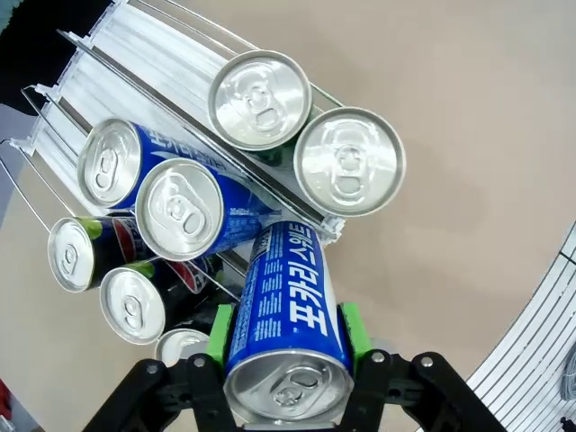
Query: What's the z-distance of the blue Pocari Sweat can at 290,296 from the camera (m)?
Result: 0.129
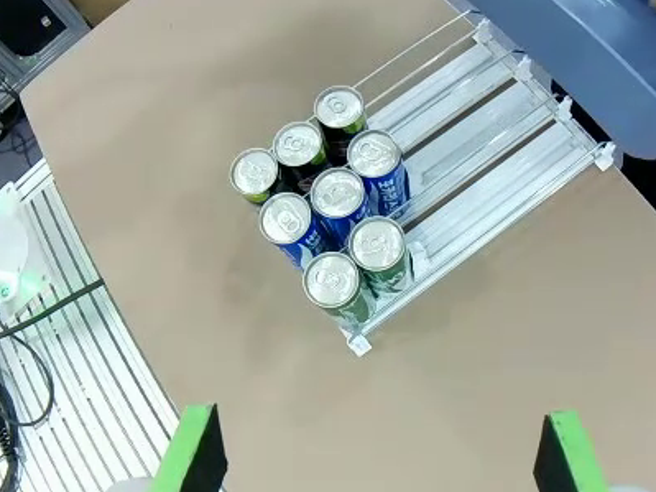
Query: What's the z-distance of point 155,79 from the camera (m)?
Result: 0.828
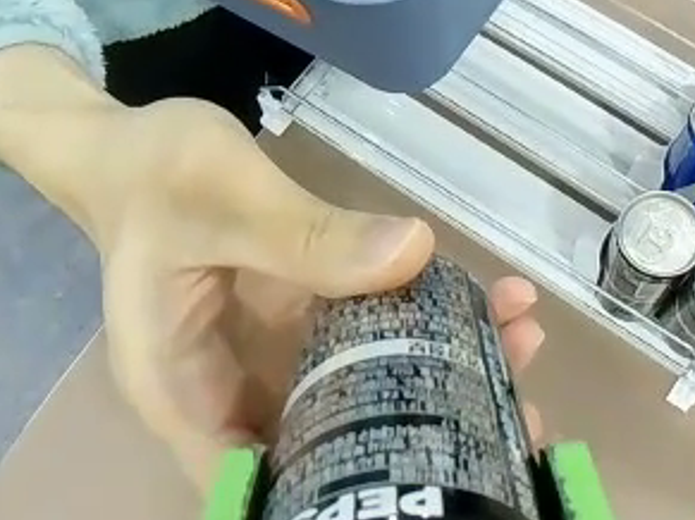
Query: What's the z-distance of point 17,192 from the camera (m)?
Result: 1.680
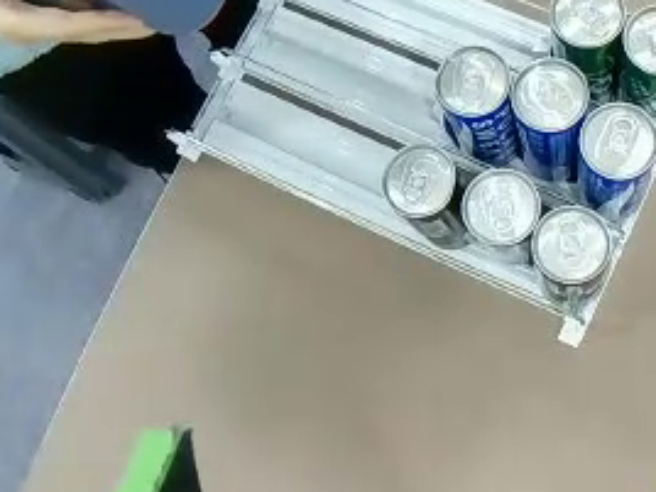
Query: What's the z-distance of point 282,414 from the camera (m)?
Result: 0.711
